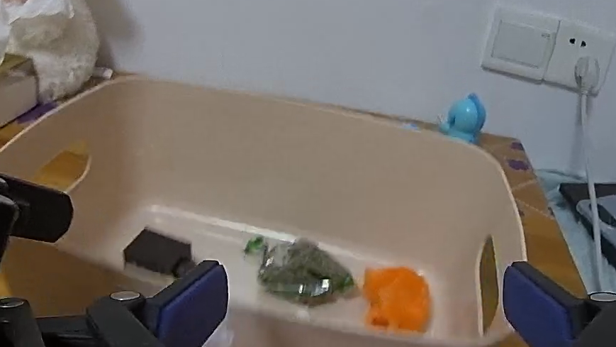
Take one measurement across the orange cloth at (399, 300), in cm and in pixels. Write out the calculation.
True size: about 4.6 cm
Edges: (365, 300), (432, 300)
Size in pixels = 432 - 365 = 67 px
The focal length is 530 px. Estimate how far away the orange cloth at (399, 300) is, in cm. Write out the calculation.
Distance from the camera = focal length * true size / size in pixels = 530 * 4.6 / 67 = 36.4 cm
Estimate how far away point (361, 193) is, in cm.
39.8
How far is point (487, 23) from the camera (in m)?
0.657
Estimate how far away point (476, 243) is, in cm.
35.5
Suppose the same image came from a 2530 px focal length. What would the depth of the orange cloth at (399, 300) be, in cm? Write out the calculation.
Distance from the camera = focal length * true size / size in pixels = 2530 * 4.6 / 67 = 173.7 cm
